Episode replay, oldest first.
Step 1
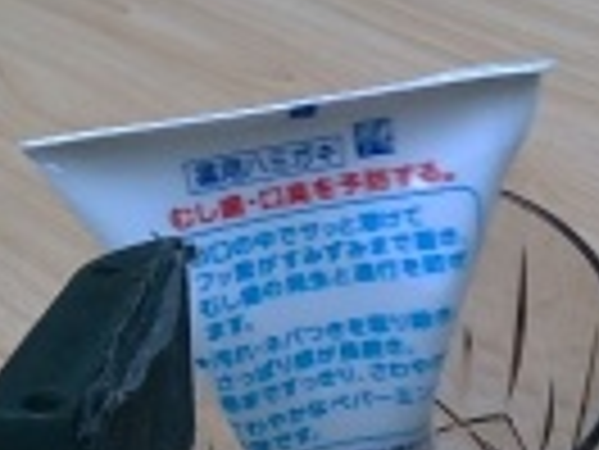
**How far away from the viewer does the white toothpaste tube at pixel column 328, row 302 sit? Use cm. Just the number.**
12.4

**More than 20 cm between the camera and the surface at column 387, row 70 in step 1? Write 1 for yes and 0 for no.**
1

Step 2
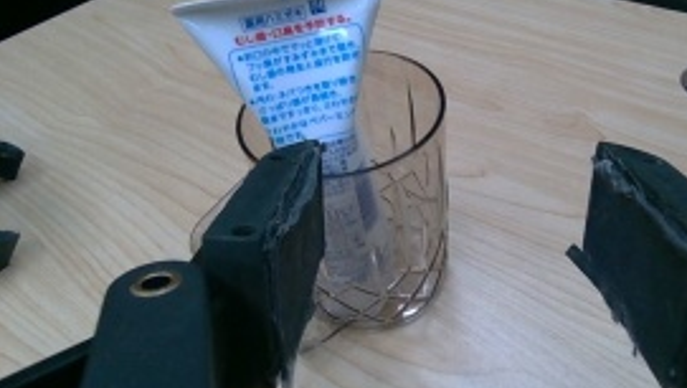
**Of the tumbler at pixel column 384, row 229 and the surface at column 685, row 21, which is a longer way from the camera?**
surface at column 685, row 21

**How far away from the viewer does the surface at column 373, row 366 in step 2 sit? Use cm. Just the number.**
23.7

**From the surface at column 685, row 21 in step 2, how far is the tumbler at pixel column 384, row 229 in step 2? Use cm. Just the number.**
33.8

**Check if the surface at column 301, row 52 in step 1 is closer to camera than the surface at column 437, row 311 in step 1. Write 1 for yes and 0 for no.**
0

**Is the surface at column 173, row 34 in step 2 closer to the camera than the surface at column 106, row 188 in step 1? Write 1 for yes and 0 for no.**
0

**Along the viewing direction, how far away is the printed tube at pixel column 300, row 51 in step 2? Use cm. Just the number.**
16.9

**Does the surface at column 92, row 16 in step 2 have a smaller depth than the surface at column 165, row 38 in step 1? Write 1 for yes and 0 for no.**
0

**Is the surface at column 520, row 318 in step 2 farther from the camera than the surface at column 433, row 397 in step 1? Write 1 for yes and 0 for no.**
1

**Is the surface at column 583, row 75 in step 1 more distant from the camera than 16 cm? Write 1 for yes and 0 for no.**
1

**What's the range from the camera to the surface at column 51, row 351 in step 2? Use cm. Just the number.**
27.5

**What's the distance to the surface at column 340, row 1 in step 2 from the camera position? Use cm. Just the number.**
16.3

